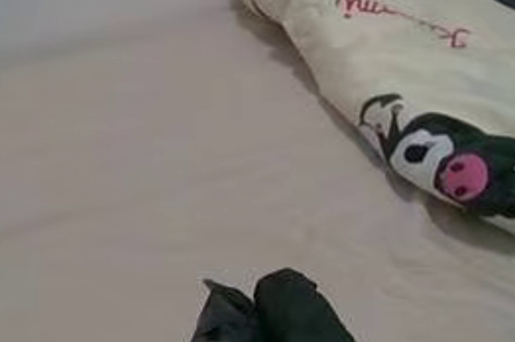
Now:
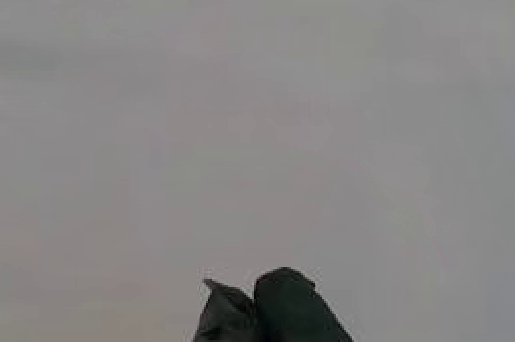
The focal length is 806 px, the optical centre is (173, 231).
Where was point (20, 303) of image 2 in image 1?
out of view
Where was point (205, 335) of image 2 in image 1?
on the gripper
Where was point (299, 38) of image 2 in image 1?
out of view
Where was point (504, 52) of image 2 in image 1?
out of view
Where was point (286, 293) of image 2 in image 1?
on the gripper
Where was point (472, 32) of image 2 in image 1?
out of view
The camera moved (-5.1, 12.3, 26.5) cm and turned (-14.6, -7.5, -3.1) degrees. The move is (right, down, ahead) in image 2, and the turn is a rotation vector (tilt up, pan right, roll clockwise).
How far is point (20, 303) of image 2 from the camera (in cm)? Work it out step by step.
Same point in image 1: out of view, so can't triangulate
Depth ≈ 19.9 cm
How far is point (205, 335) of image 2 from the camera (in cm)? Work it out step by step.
Same point in image 1: it moves with the camera, so can't triangulate
Depth ≈ 9.1 cm
